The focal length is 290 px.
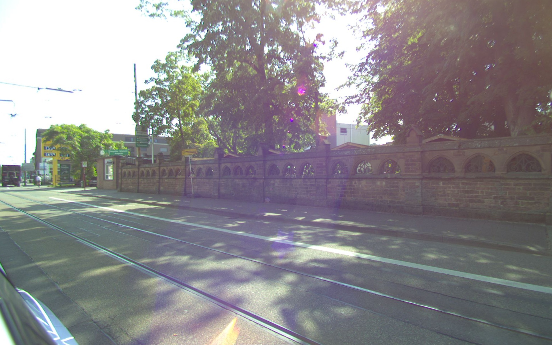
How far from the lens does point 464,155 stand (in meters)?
8.43

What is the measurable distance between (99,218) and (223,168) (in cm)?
689

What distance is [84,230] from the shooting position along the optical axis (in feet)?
26.9

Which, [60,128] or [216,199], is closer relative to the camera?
[216,199]

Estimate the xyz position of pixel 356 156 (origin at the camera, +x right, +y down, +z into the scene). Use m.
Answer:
(3.18, -0.54, 10.72)

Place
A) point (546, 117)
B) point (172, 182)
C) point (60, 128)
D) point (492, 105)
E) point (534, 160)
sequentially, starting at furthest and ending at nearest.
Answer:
point (60, 128) > point (172, 182) > point (492, 105) > point (546, 117) > point (534, 160)

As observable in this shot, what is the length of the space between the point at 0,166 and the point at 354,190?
212ft

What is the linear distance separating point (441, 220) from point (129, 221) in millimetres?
9845

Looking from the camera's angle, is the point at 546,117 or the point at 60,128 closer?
the point at 546,117

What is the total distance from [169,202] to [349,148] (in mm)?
10758

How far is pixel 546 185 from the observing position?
7.27m

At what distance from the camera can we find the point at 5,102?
61.8 ft

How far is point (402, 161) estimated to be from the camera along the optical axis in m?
9.63

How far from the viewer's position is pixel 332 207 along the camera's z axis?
445 inches

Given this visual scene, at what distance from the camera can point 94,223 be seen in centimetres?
935

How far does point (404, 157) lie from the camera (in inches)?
378

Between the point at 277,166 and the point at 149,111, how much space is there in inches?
491

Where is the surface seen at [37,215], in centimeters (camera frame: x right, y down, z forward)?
(-943, 172, 1154)

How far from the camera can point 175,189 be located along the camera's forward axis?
63.4 feet

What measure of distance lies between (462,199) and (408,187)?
1.51 meters

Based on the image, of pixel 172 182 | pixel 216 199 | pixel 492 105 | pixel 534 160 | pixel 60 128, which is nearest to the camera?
pixel 534 160

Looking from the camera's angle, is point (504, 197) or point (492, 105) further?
point (492, 105)

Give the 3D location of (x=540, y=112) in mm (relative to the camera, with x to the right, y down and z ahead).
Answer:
(7438, -1587, 7951)
